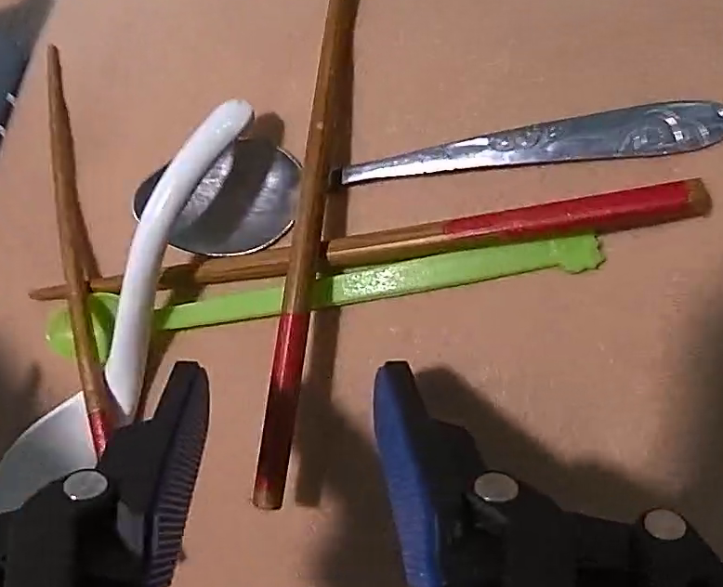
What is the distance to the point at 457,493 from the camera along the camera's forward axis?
83mm

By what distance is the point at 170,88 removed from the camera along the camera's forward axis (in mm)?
183

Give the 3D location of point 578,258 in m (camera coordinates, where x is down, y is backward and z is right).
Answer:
(-0.007, -0.126, 0.050)

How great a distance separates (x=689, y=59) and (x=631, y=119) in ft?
0.080

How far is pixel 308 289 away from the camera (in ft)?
0.461

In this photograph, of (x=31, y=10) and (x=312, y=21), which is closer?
(x=312, y=21)

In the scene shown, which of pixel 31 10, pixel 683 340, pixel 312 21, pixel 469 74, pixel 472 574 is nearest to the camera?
pixel 472 574

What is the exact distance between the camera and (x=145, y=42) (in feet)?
0.634

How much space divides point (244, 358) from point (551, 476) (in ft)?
0.286

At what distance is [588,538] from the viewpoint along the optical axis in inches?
2.98

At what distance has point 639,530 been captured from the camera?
0.074 m

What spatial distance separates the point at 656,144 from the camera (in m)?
0.120

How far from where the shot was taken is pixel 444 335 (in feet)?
0.452

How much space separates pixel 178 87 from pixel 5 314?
0.404ft

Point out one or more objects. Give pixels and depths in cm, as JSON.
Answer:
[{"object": "white spoon", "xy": [155, 235], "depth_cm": 14.6}]

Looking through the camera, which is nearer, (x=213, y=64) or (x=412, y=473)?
(x=412, y=473)

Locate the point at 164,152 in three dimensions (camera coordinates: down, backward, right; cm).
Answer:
(-4.7, -18.0, -6.6)

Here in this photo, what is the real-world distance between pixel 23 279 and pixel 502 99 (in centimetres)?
19.2
